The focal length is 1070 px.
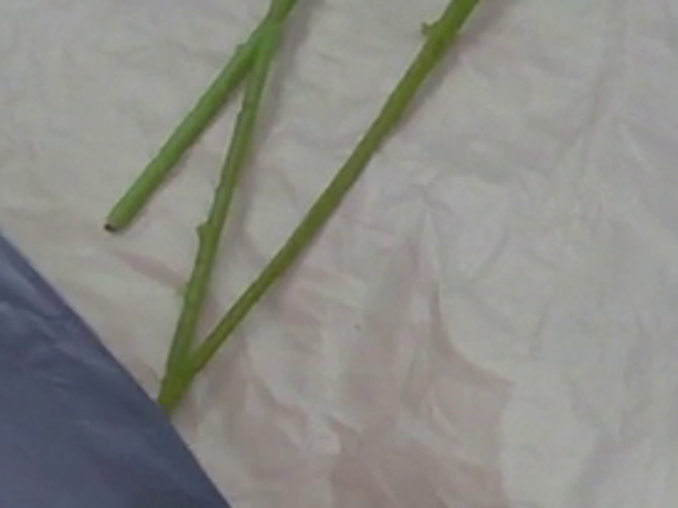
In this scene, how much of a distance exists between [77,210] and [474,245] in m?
0.113

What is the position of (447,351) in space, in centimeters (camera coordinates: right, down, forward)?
(3.0, 2.7, 28.7)

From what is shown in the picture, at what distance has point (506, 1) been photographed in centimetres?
31.9

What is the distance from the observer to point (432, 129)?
1.014 ft

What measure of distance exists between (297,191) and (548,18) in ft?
0.293

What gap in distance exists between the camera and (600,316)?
11.27 inches

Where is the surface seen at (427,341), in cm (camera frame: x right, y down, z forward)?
(2.4, 2.4, 28.9)

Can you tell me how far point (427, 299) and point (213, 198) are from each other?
0.068 m

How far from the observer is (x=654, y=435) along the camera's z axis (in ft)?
0.899

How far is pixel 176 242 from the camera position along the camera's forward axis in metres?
0.306

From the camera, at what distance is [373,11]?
1.062 ft

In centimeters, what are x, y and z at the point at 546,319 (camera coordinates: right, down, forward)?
(5.7, 1.8, 28.8)

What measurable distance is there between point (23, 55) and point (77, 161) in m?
0.039

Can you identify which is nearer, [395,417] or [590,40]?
[395,417]

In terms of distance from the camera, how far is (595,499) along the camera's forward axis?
271mm

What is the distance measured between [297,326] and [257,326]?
0.011 metres

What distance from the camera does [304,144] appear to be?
312 millimetres

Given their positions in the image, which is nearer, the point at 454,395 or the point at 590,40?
the point at 454,395

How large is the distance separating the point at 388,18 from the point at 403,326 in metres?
0.094

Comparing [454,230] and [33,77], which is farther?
[33,77]

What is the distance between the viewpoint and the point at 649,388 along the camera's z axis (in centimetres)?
27.8
